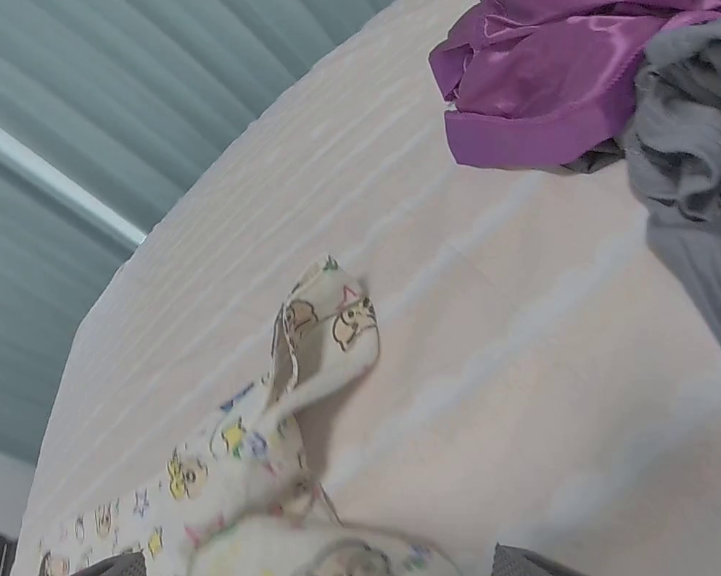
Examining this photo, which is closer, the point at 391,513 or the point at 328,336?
the point at 391,513

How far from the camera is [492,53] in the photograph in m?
0.216

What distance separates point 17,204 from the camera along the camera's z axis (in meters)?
1.033

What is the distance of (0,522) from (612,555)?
244.0 centimetres

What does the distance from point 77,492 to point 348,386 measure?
0.425m

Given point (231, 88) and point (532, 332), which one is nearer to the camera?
point (532, 332)

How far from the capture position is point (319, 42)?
49.02 inches

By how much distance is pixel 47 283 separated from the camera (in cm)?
120.4

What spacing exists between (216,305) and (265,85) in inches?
45.06

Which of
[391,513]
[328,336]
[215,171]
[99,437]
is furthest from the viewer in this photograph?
[215,171]

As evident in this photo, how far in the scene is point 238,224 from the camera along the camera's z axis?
0.496 metres

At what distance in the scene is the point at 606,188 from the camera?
0.615 ft

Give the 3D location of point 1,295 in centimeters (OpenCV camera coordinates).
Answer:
(-145.1, -4.8, 113.0)

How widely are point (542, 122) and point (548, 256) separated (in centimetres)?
6.9

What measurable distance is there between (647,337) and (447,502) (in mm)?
104

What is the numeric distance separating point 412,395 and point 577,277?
0.316 feet

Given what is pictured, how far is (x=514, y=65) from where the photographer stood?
0.679 ft

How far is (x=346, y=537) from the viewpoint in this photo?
5.06 inches

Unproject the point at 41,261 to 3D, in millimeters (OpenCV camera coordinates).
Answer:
(-1212, -165, 1157)

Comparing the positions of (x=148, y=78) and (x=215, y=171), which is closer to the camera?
(x=215, y=171)

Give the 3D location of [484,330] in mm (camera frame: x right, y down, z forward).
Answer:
(60, 19, 178)

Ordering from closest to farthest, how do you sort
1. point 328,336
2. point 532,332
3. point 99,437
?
point 532,332 → point 328,336 → point 99,437

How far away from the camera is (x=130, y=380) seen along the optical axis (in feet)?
1.404
